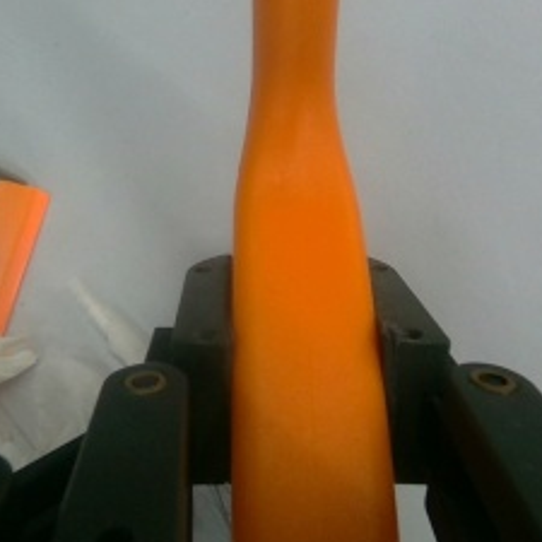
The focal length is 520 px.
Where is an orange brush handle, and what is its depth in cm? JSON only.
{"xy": [314, 470], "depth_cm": 7.3}
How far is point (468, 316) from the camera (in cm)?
15.1
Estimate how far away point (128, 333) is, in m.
0.150
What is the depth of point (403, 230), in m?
0.162
